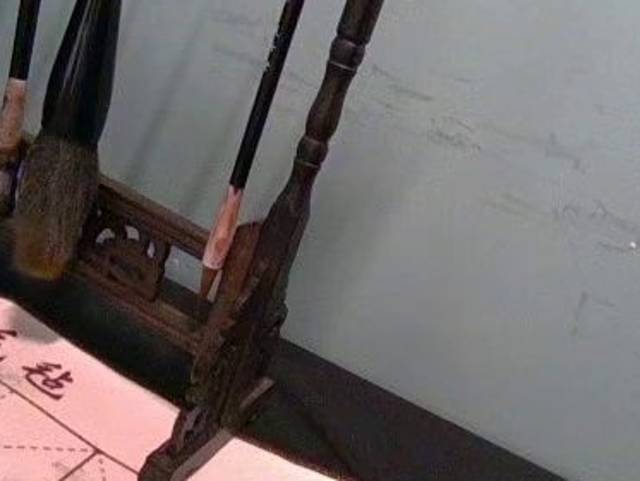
The spot at pixel (163, 420) appears at a camera distance of 34 cm.
From where the picture was taken, the spot at pixel (531, 328) is about 39 cm away.
Measured from the camera, the spot at pixel (117, 16) is 29 cm away.
Along the camera's viewing axis, the spot at pixel (18, 440) is 30 cm out.
